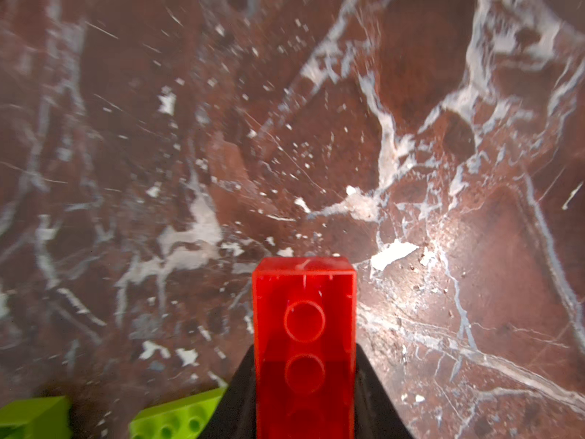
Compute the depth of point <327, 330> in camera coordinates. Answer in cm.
around 8 cm
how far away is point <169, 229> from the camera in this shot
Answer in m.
around 0.15 m
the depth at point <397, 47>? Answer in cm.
around 14 cm
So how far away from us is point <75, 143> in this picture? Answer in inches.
around 6 in
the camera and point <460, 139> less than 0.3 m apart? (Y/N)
Y
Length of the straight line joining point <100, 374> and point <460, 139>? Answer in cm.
around 25 cm
